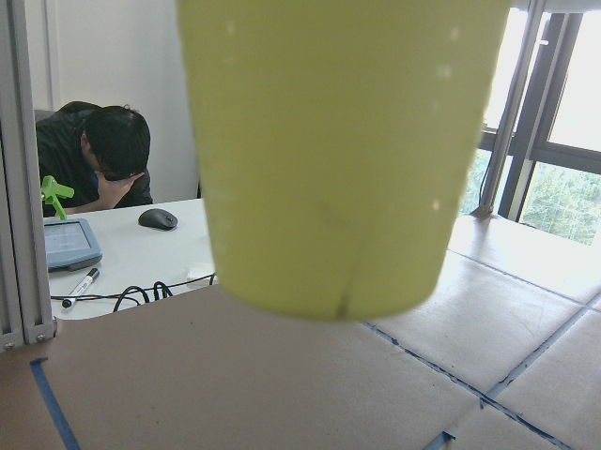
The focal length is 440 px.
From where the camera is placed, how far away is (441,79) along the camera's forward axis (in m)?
0.17

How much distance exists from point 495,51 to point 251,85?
10.4 cm

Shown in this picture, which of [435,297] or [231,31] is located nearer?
[231,31]

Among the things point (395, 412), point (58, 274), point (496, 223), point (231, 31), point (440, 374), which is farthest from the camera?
point (496, 223)

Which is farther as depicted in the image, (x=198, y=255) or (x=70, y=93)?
(x=70, y=93)

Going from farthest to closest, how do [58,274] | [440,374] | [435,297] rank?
[58,274], [435,297], [440,374]

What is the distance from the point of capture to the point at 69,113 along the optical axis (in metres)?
1.42

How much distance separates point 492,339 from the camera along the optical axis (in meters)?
0.65

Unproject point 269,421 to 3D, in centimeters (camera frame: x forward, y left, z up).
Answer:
(44.9, 3.2, -20.0)

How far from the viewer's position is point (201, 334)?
0.58 metres

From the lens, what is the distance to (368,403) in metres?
0.49

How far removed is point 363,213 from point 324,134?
0.04 metres

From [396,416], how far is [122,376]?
306 millimetres

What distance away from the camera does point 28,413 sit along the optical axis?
42.2 cm

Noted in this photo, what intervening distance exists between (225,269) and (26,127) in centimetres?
33.4

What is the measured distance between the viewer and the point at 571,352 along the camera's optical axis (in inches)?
24.88

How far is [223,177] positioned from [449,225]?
11.5cm

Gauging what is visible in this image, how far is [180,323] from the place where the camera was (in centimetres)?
59.5

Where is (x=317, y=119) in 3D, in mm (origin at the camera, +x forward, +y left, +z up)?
(175, -7, 43)

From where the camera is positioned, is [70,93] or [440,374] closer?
[440,374]

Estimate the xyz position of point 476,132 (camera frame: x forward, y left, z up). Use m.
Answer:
(0.199, -0.080, 0.043)

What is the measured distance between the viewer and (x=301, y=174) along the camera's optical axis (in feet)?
0.61

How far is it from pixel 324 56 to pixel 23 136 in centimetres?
39.9
